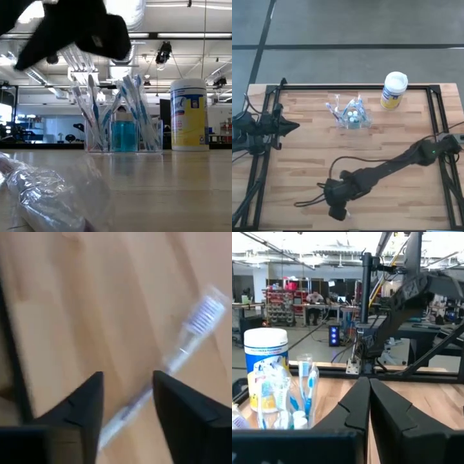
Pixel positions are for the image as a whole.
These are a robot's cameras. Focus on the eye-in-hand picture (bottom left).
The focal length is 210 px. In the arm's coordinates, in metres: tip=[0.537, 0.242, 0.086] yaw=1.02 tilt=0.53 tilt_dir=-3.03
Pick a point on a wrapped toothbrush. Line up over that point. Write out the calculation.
Wrapped toothbrush: pixel (181, 354)
Going straight down, the gripper lands at: (155, 371)
Error right in the picture ≈ 0.022 m
Error up in the picture ≈ 0.014 m
Picture right, in the arm's axes = (cos(yaw), sin(yaw)) = (cos(1.02), sin(1.02)) = (0.523, 0.852)
Picture up, in the arm's axes = (-sin(yaw), cos(yaw)) = (-0.852, 0.523)
Move = error right × picture right + error up × picture up = 0.022 × (0.523, 0.852) + 0.014 × (-0.852, 0.523) = (0.000, 0.026) m
Goal = tip + move = (0.537, 0.242) + (0.000, 0.026) = (0.537, 0.268) m
Distance to move = √(0.000² + 0.026²) = 0.026 m
Lined up already (within 0.02 m)? 0.026 ≥ 0.02, so no
